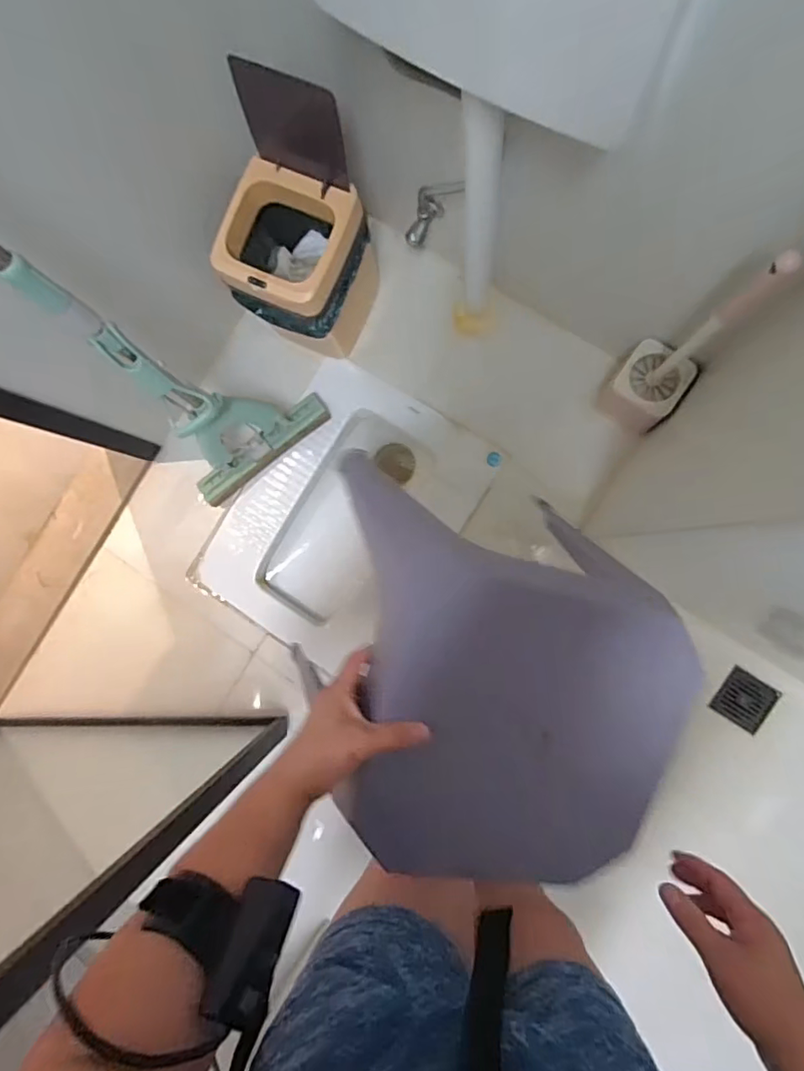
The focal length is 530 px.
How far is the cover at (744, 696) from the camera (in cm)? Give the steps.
Endpoints: (721, 685), (768, 716)
Physical size ≈ 11.2 cm
Size in the image = √((768 − 721)² + (716 − 685)²) = 56 px
Distance = focal length × physical size / size in the image = 530 × 11.2 / 56 = 106.0 cm
